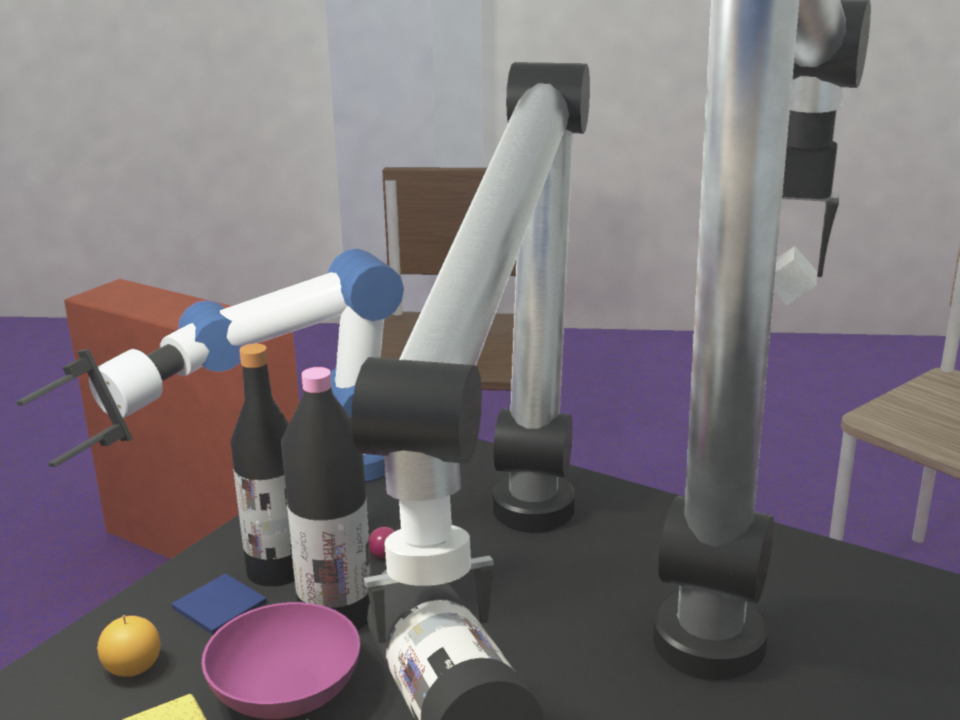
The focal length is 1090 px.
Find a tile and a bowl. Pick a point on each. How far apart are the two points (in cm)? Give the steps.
Tile: at (218, 603), depth: about 129.7 cm
Bowl: at (281, 659), depth: about 120.5 cm
Gap in the image plane: about 10.0 cm
Depth gap = 129.7 - 120.5 = 9.2 cm
Straight-line distance = sqrt(gap in the image plane^2 + depth gap^2) = sqrt(10.0^2 + 9.2^2) = 13.6 cm
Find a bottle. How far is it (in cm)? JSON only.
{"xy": [261, 476], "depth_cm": 127.6}
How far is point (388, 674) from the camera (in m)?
1.19
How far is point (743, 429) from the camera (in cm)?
106.4
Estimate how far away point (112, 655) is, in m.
1.16
